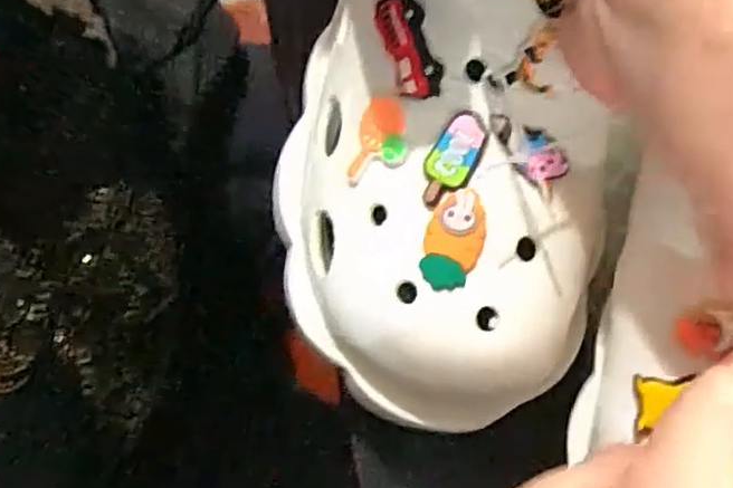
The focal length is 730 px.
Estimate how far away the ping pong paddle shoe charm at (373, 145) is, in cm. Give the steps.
Edges: (377, 97), (354, 184)
Physical size ≈ 2.9 cm
Size in the image = √((377 - 354)² + (184 - 97)²) = 90 px
Depth = focal length × physical size / size in the image = 730 × 2.9 / 90 = 23.5 cm
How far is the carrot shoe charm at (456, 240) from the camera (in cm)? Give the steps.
Edges: (464, 188), (444, 291)
Physical size ≈ 3.2 cm
Size in the image = √((464 - 444)² + (291 - 188)²) = 105 px
Depth = focal length × physical size / size in the image = 730 × 3.2 / 105 = 22.2 cm
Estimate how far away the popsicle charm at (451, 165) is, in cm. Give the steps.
Edges: (477, 115), (426, 206)
Physical size ≈ 3.2 cm
Size in the image = √((477 - 426)² + (206 - 115)²) = 104 px
Depth = focal length × physical size / size in the image = 730 × 3.2 / 104 = 22.5 cm
